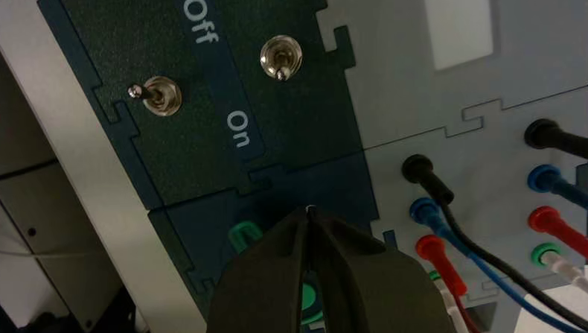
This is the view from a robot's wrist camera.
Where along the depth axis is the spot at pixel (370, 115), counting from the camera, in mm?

Relative to the camera, the spot at pixel (370, 115) sits at a depth of 138 mm.

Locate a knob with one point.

(242, 234)

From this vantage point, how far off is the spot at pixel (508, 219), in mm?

Judging by eye, the spot at pixel (508, 219) is 158 mm from the camera.

